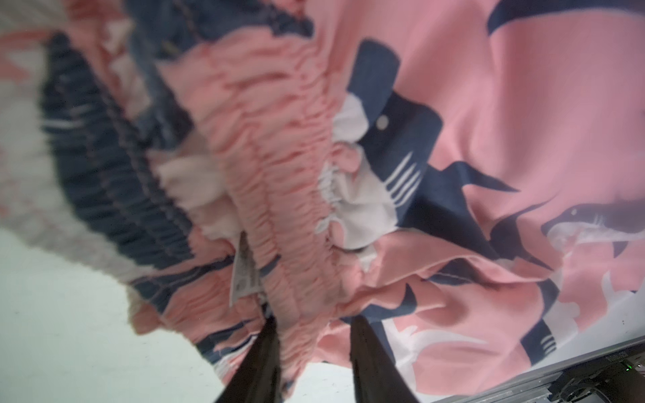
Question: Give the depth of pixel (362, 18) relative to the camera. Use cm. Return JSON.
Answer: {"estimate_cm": 6.1}

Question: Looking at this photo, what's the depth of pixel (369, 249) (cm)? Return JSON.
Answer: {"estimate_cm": 9.0}

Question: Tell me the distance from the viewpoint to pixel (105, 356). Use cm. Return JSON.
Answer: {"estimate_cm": 11.1}

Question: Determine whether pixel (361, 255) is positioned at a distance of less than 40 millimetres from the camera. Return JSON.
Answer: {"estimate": false}

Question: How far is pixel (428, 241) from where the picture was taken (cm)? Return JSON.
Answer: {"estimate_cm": 9.8}

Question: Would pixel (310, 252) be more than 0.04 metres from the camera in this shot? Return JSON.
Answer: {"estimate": true}

